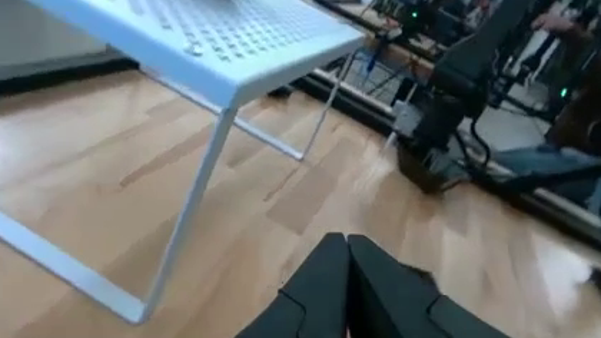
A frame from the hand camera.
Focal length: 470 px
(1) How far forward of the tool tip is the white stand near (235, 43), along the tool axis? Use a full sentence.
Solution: In the pointing direction, the distance still to close between the jaws and the white stand near (235, 43) is 0.151 metres.
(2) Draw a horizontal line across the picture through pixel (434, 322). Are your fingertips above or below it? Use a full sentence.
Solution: The fingertips appear above pixel (434, 322) in the picture.
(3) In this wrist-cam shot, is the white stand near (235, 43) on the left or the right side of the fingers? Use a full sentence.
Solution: Relative to the end effector, the white stand near (235, 43) falls on the left.
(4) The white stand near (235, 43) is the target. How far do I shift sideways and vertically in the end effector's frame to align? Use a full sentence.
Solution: To line the gripper up with the white stand near (235, 43) in its own frame, it should move 0.049 metres to the left and 0.040 metres up.
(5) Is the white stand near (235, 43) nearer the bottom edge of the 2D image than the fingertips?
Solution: No.
